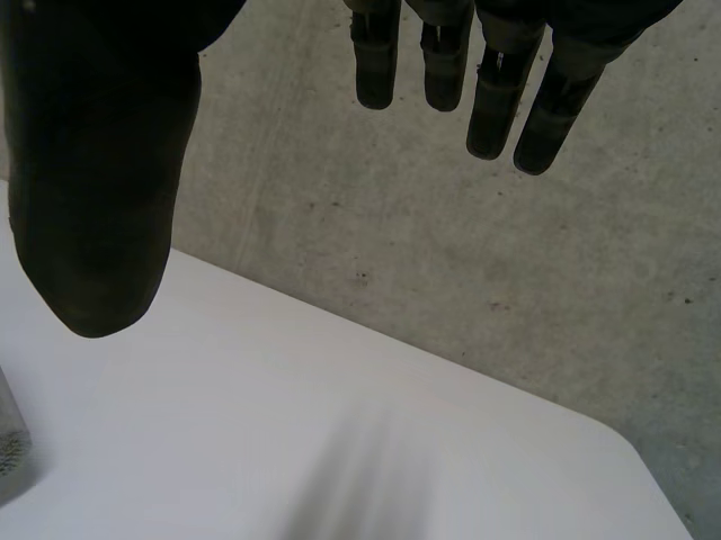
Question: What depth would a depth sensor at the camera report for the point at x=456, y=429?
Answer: About 50.2 centimetres.

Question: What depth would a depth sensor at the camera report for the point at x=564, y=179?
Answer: About 60.1 centimetres.

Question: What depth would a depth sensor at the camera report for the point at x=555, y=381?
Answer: About 65.7 centimetres.

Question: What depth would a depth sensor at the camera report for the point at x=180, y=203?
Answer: About 74.7 centimetres.

